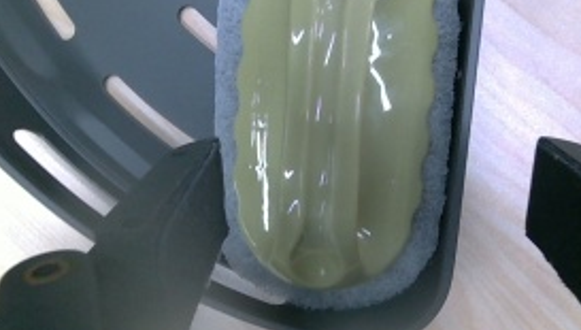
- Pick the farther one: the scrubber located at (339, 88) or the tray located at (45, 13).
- the tray
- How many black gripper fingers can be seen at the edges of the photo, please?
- Two
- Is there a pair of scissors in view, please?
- No, there are no scissors in view.
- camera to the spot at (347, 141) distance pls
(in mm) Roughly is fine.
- 127 mm
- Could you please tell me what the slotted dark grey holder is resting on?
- A pale, wood-look surface
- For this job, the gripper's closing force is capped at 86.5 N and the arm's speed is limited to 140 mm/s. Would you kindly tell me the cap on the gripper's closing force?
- 86.5 N
